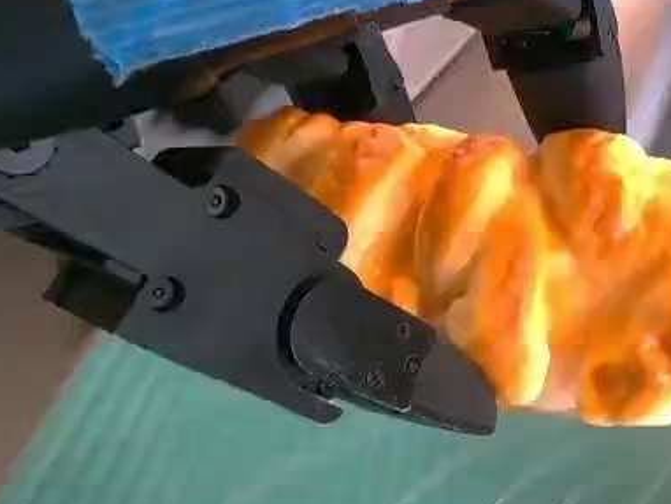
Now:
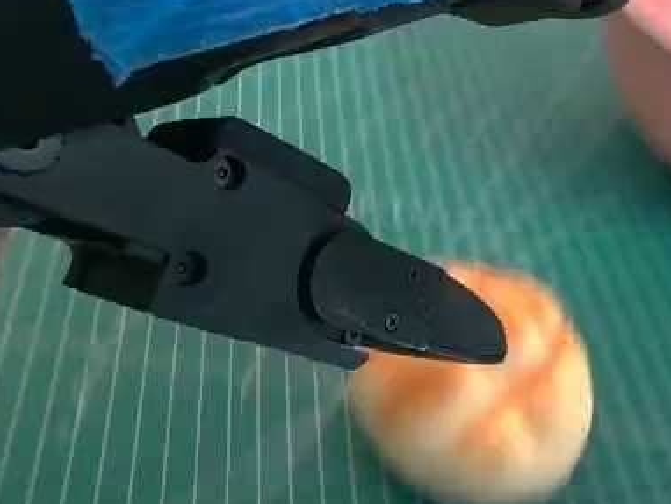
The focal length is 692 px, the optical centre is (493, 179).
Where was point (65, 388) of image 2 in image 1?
out of view
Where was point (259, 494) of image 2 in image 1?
out of view
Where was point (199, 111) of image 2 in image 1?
[227, 417]
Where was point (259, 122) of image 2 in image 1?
[287, 450]
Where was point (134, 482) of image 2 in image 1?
out of view
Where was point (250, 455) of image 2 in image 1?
out of view
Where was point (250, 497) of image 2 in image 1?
out of view
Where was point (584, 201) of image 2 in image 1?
out of view
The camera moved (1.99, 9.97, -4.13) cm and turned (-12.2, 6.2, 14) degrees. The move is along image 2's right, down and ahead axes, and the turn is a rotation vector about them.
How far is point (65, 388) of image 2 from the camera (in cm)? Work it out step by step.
In image 1: out of view, so can't triangulate
Depth by eye ≈ 23.2 cm
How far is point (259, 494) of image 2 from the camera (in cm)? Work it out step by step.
In image 1: out of view, so can't triangulate
Depth by eye ≈ 21.4 cm
